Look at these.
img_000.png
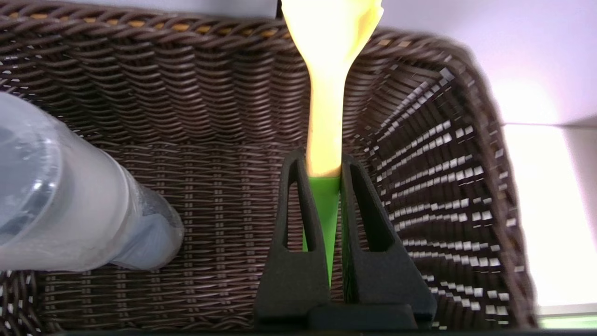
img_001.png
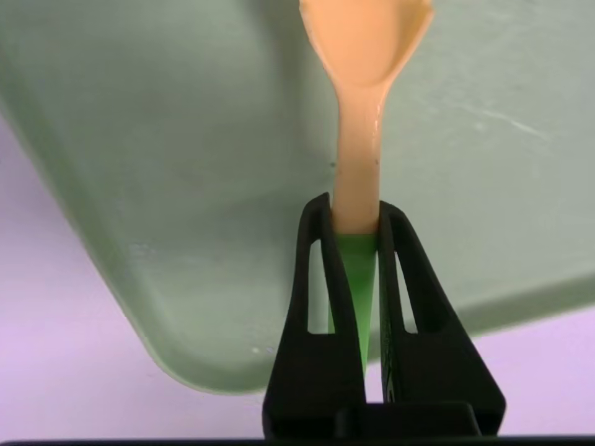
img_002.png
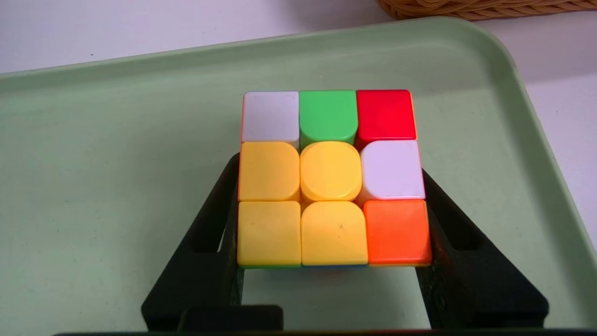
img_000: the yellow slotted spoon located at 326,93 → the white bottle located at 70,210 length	3 inches.
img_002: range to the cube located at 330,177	4 inches.
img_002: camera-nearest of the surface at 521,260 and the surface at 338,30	The surface at 521,260.
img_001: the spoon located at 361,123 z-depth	5 inches.
